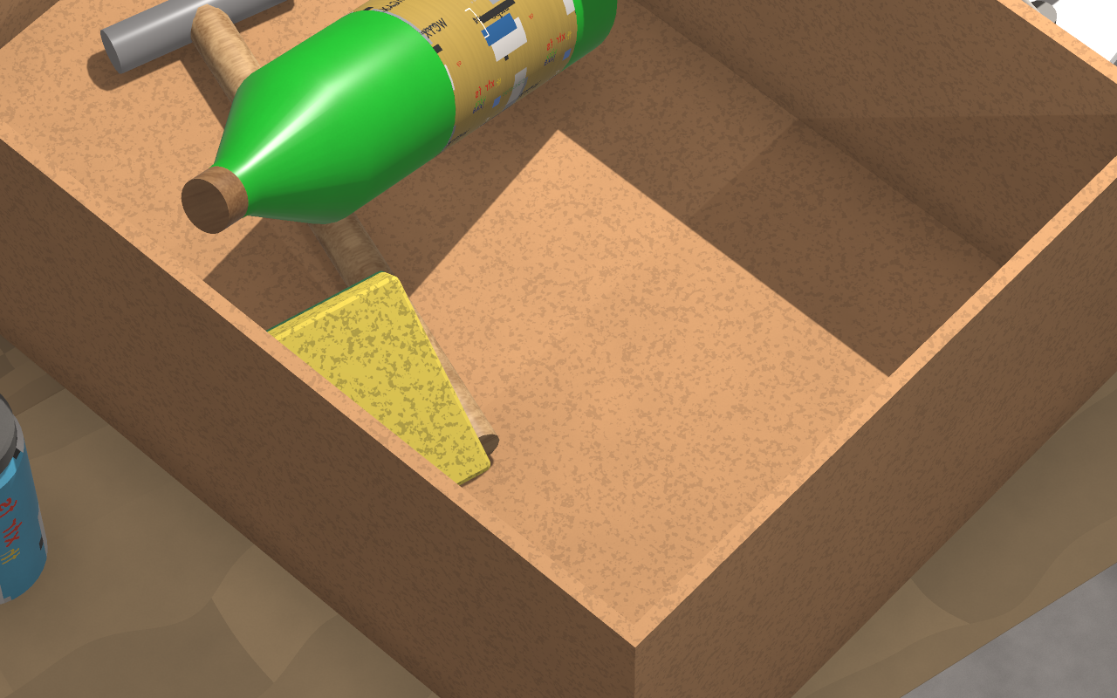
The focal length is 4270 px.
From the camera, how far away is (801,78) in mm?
2322

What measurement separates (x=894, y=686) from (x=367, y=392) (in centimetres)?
30.7

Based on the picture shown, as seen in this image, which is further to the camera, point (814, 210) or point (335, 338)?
point (814, 210)

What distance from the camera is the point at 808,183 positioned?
233.2 cm

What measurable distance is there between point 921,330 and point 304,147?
1.178 feet

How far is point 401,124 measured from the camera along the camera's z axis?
218.6 cm

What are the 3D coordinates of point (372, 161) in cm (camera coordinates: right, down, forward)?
(-9.5, -9.5, 216.9)

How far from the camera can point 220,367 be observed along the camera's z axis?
6.826ft

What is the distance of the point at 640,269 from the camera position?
2304 mm

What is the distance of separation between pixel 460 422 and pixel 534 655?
7.31 inches

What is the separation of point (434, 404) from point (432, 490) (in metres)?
0.193

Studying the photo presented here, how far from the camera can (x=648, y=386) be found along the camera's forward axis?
226.4 cm

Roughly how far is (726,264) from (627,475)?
142 millimetres

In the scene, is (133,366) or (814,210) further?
(814,210)

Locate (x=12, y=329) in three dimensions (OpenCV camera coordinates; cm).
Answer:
(-29.0, -1.0, 226.8)

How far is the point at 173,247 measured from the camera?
231.4 cm

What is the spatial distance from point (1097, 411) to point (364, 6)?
44.1cm

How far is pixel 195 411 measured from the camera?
7.046ft

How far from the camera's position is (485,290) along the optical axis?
7.536 feet

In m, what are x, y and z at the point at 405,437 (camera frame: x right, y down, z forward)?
(-0.078, 0.045, 2.174)

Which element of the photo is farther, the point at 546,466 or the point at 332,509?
the point at 546,466
